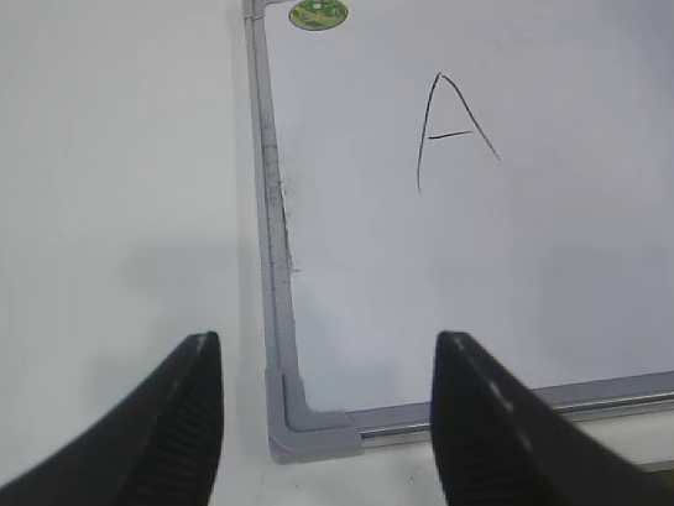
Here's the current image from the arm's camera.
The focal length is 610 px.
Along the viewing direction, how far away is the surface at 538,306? 36.3 centimetres
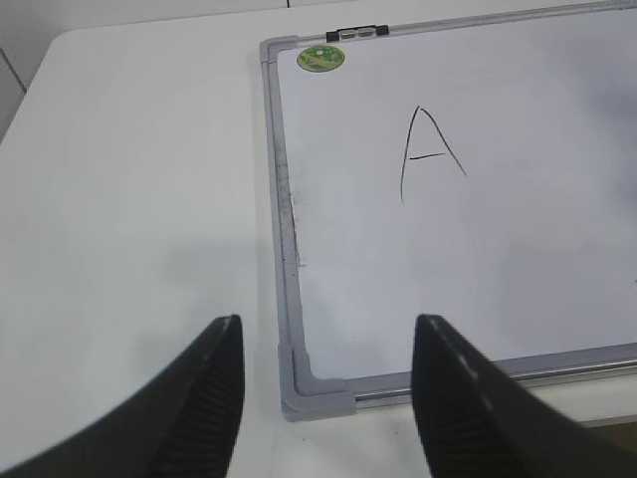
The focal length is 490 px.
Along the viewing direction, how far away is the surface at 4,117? 67.3 centimetres
